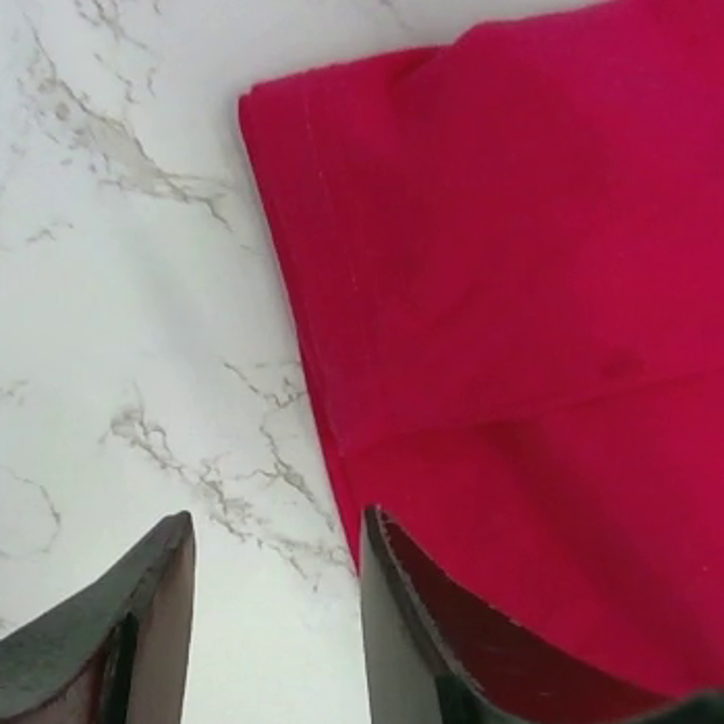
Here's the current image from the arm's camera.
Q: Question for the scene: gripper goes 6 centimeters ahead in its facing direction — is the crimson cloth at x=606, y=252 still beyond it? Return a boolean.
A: true
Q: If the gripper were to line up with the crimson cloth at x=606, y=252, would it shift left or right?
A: right
